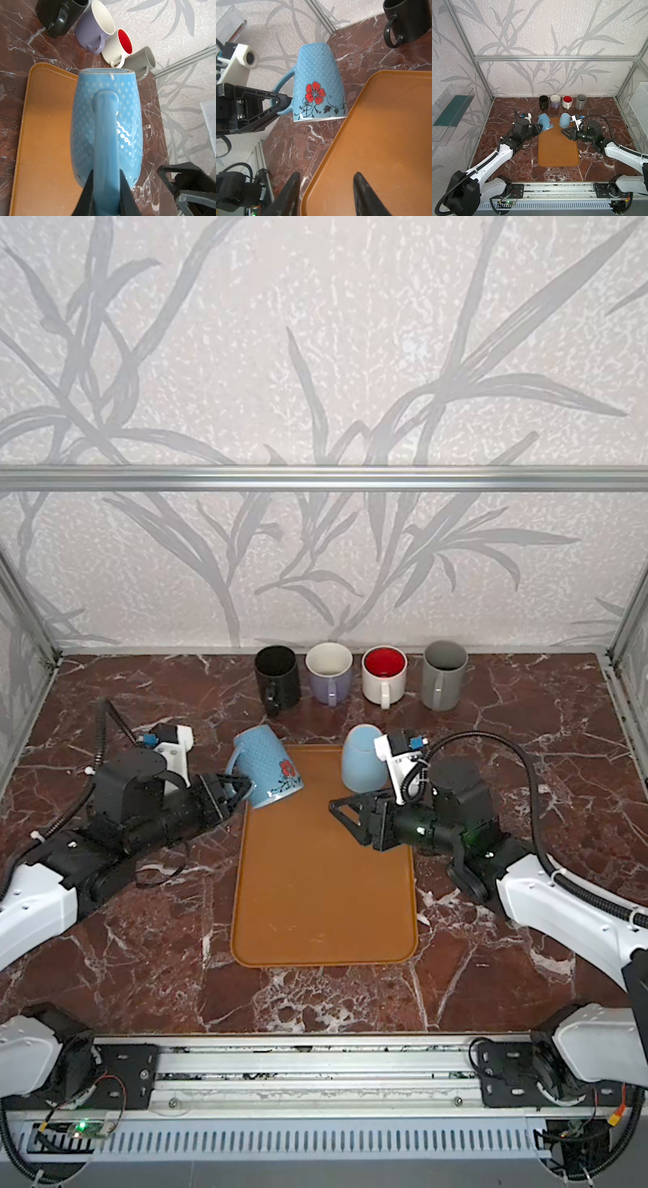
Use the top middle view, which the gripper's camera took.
What lateral correction lines the TCP up with the orange tray near 401,148 (centimetres)? Roughly is fine.
Around 14 cm to the right.

What movement along the gripper's own three axes takes its tips to the blue dotted mug near 318,81 (centimetres)? Roughly is fine.
1 cm to the left, 4 cm up and 10 cm forward from the fingertips.

So how far away from us is the orange tray near 401,148 in this picture (centimetres)? Roughly is fine.
I'd say 22 cm.

